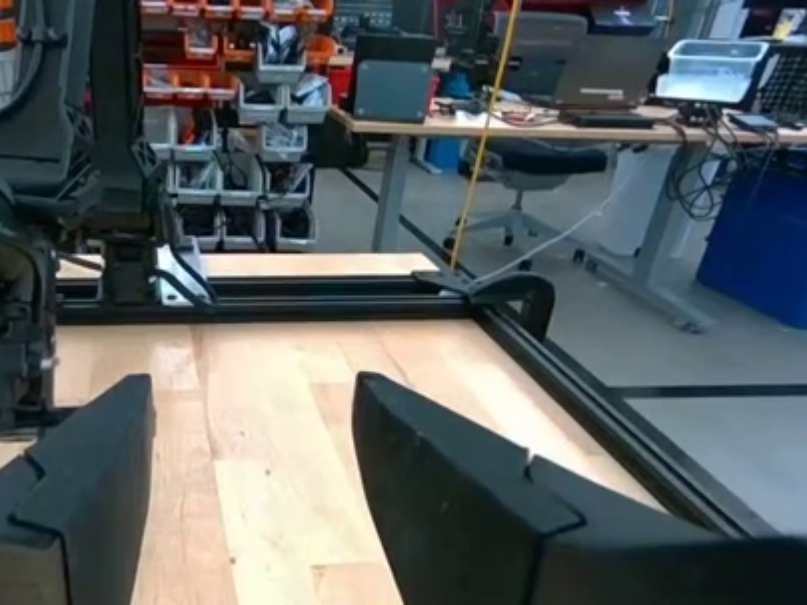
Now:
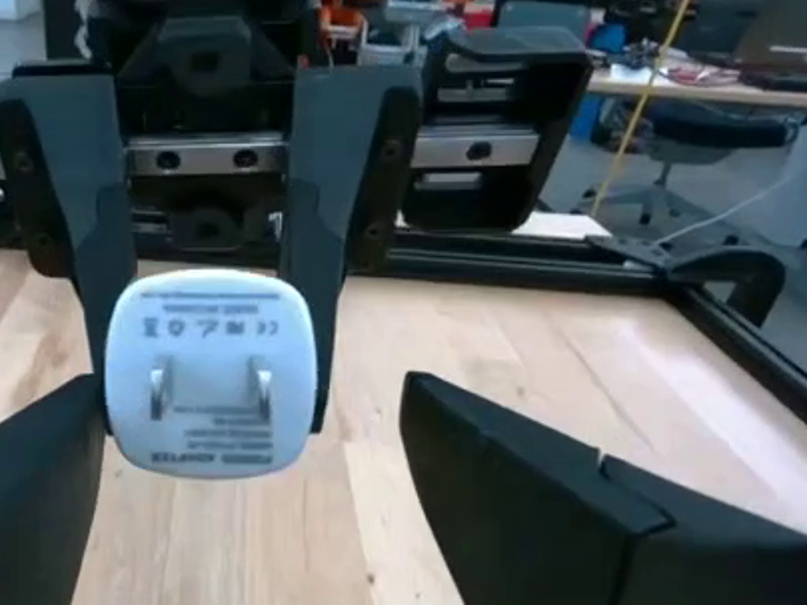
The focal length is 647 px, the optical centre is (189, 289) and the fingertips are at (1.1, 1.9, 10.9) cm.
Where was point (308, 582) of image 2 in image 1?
[184, 565]
